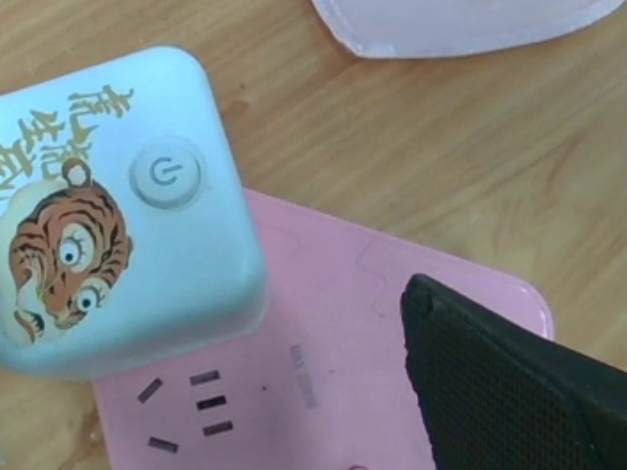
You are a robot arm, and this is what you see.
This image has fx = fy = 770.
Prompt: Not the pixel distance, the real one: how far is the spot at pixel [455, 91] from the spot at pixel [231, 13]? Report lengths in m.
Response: 0.081 meters

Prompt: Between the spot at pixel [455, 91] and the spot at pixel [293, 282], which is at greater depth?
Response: The spot at pixel [455, 91]

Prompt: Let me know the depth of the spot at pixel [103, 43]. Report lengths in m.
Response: 0.245 meters

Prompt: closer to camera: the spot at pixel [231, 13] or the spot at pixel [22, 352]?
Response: The spot at pixel [22, 352]

